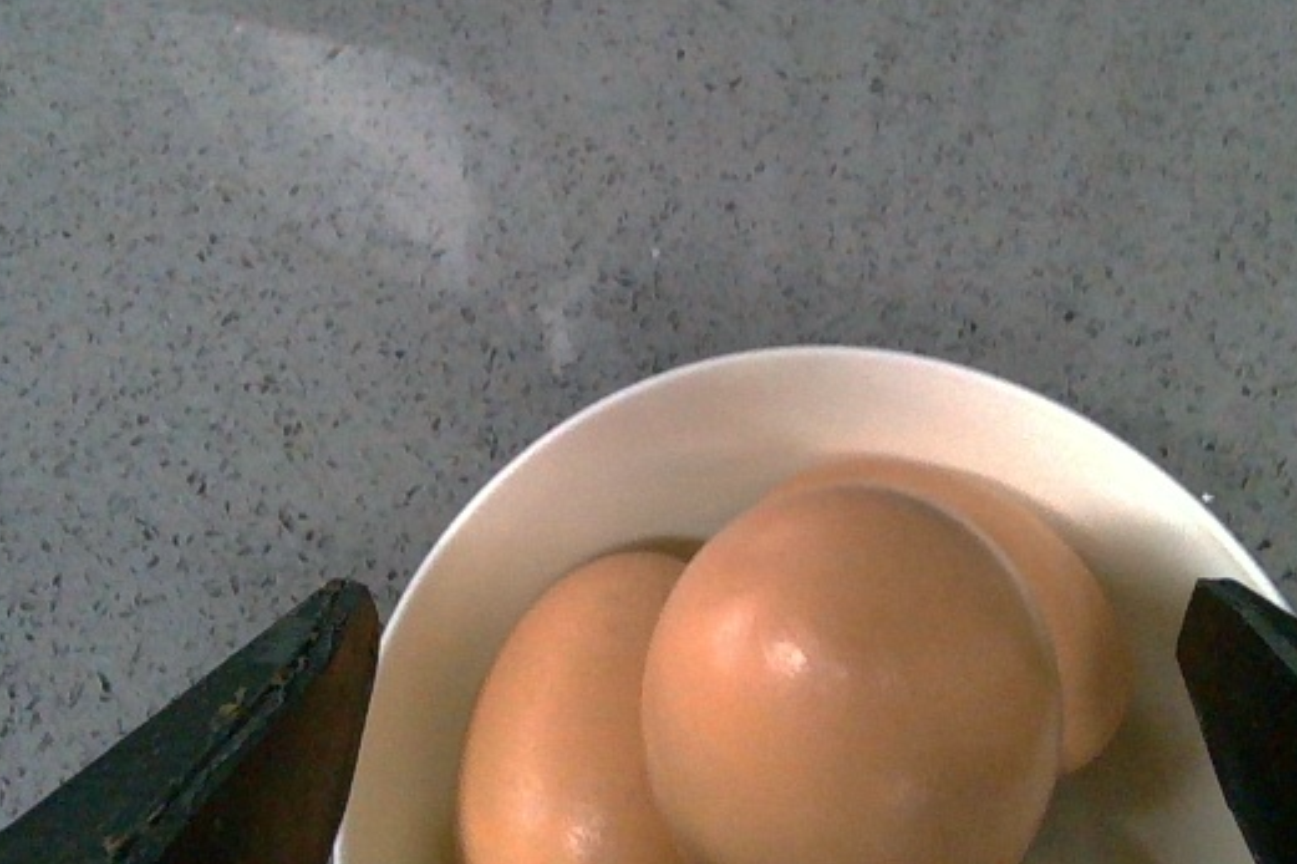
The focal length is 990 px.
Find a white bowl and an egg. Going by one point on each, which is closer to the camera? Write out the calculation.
White bowl: pixel (718, 424), depth ≈ 14.5 cm
Egg: pixel (852, 683), depth ≈ 8.7 cm
Depths: 8.7 < 14.5
Answer: egg
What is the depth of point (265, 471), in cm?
19.9
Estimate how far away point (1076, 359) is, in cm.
19.8
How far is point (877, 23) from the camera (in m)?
0.261
